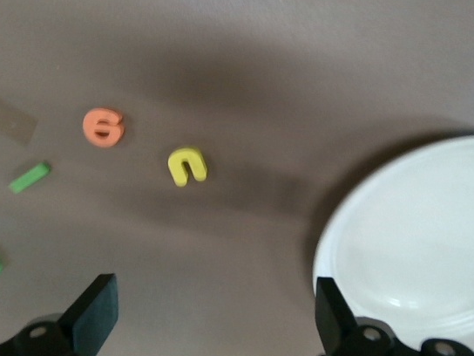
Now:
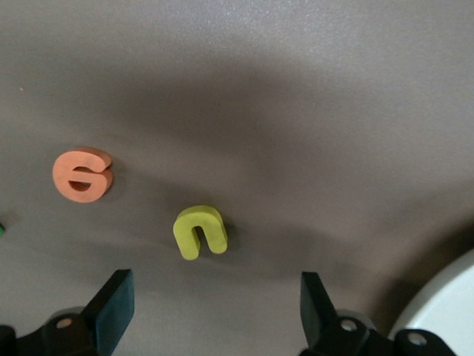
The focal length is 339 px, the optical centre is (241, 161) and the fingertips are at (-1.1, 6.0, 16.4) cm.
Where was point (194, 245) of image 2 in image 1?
[183, 175]
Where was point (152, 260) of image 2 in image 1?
[154, 188]
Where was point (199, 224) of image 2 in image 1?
[186, 160]
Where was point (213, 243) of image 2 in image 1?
[196, 173]
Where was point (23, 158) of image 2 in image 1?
[61, 116]
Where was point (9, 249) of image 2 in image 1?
[53, 183]
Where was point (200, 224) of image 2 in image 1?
[187, 160]
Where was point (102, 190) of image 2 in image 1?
[117, 138]
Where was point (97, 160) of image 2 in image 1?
[112, 117]
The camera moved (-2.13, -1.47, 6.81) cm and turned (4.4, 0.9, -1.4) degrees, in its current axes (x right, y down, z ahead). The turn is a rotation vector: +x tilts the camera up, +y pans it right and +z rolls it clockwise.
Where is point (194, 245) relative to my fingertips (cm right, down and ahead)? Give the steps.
In image 1: (183, 175)
Lens distortion: small
Without the rotation = (183, 175) rotated by (-4.4, -0.9, 1.4) degrees = (176, 200)
Shift in y = 200 - 245 = -45 px
Pixels from centre = 200 - 161 = 39 px
Depth = (focal length * move down - pixels from centre * move ahead) / shift = (339 * (-1.47) - 39 * 6.81) / (-45) = (-498.33 - 265.59) / (-45) = -763.92 / (-45) = 17.0 cm
Right of the camera = (x - centre x) * depth / focal length = (194 - 241) * 17.0 / 339 = -2.4 cm
Down from the camera = (y - centre y) * depth / focal length = (245 - 161) * 17.0 / 339 = 4.2 cm
Offset = (right, down, depth) - fingertips = (-2.4, 4.2, 17.0) - (-1.1, 6.0, 16.4) = (-1.3, -1.8, 0.6) cm
If I closed now, would that point be between the fingertips? maybe
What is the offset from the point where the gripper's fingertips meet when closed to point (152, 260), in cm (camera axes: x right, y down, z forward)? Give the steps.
In image 1: (154, 188)
Lens distortion: small
Without the rotation = (154, 188) rotated by (-4.4, -0.9, 1.4) degrees = (147, 212)
Shift in y = 212 - 260 = -48 px
Pixels from centre = 212 - 161 = 51 px
Depth = (focal length * move down - pixels from centre * move ahead) / shift = (339 * (-1.47) - 51 * 6.81) / (-48) = (-498.33 - 347.31) / (-48) = -845.64 / (-48) = 17.6 cm
Right of the camera = (x - centre x) * depth / focal length = (152 - 241) * 17.6 / 339 = -4.6 cm
Down from the camera = (y - centre y) * depth / focal length = (260 - 161) * 17.6 / 339 = 5.1 cm
Offset = (right, down, depth) - fingertips = (-4.6, 5.1, 17.6) - (-1.1, 6.0, 16.4) = (-3.5, -0.9, 1.2) cm
If I closed now, would that point be between the fingertips? maybe
